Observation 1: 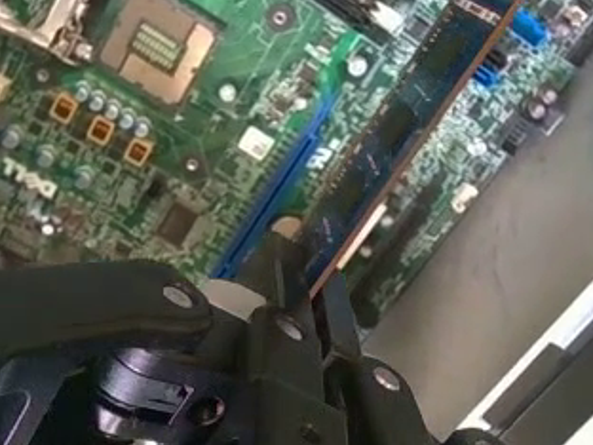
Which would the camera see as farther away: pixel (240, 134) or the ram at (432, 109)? pixel (240, 134)
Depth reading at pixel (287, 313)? roughly 12.9 cm
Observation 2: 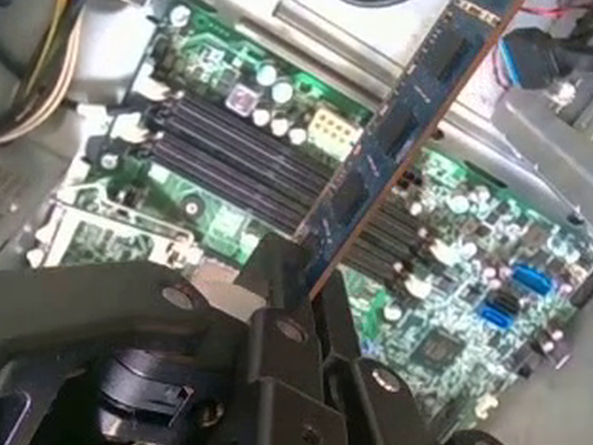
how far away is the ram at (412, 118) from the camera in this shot roughly 14.4 cm
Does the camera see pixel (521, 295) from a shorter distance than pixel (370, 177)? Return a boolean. false
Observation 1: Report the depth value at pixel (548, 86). roughly 33.8 cm
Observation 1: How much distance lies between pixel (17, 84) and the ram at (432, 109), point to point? roughly 24.6 cm
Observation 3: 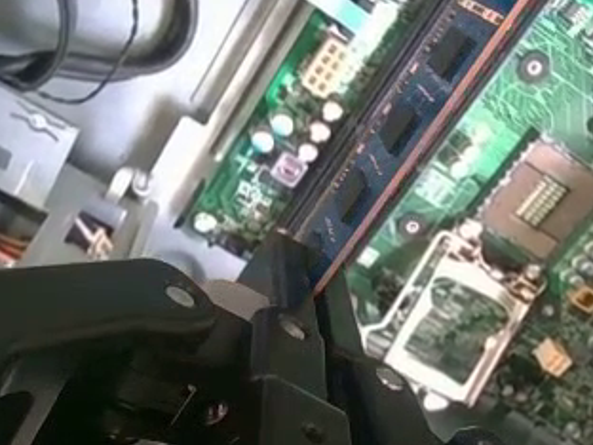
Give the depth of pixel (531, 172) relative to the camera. roughly 30.4 cm
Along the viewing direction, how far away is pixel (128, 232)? roughly 28.0 cm
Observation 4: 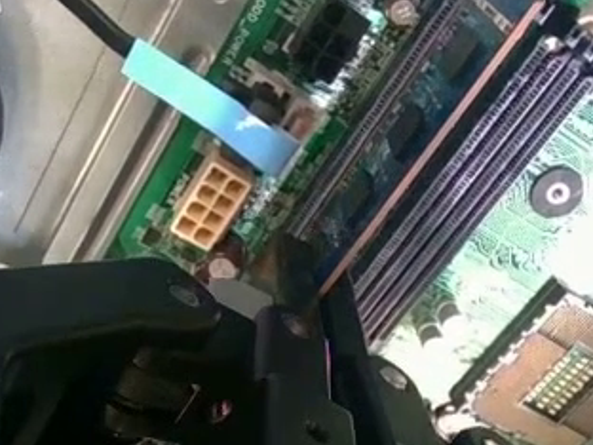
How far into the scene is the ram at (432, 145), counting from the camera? roughly 15.3 cm
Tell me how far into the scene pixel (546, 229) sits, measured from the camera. roughly 17.7 cm
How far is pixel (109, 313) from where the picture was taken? roughly 9.6 cm
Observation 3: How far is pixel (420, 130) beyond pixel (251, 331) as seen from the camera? roughly 2.7 cm
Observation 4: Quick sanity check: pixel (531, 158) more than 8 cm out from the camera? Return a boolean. true
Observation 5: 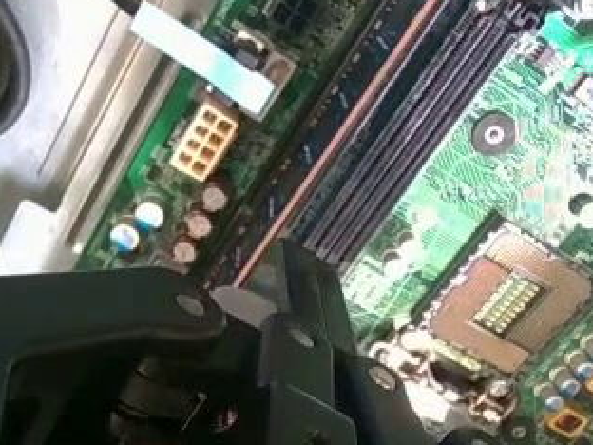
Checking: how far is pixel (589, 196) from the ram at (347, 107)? roughly 8.8 cm
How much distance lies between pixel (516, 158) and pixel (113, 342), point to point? roughly 14.8 cm
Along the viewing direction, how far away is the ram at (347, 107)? roughly 17.1 cm
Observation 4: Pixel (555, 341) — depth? roughly 18.8 cm
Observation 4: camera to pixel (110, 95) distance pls roughly 17.4 cm
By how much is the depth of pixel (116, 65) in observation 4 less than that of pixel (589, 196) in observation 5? 4.6 cm
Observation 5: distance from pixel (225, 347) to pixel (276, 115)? roughly 9.6 cm
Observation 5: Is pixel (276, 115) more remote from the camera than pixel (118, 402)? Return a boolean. true
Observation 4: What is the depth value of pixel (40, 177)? roughly 18.1 cm
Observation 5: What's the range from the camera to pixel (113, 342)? roughly 9.5 cm
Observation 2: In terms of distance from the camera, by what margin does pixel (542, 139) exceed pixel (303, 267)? roughly 14.5 cm
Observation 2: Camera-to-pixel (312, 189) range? roughly 34.9 cm
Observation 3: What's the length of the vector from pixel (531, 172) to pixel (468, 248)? roughly 3.9 cm
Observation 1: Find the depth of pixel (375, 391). roughly 11.7 cm
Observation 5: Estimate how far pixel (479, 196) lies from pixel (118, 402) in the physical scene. roughly 14.0 cm
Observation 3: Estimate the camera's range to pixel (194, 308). roughly 11.1 cm
